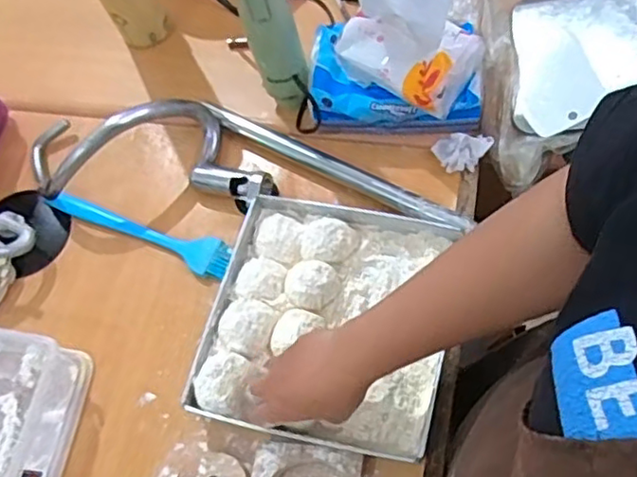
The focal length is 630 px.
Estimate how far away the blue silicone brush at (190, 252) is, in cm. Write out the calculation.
Edge pixels: (51, 204), (230, 258)
Real size across the view: about 20.1 cm
Size in the image = sqrt((230 - 51)^2 + (258 - 204)^2) = 187 px
Depth = focal length * real size / size in the image = 630 * 20.1 / 187 = 67.7 cm
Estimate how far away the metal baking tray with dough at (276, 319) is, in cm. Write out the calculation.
Edge pixels: (211, 306), (444, 358)
Real size across the view: about 23.0 cm
Size in the image = sqrt((444 - 211)^2 + (358 - 306)^2) = 239 px
Depth = focal length * real size / size in the image = 630 * 23.0 / 239 = 60.6 cm
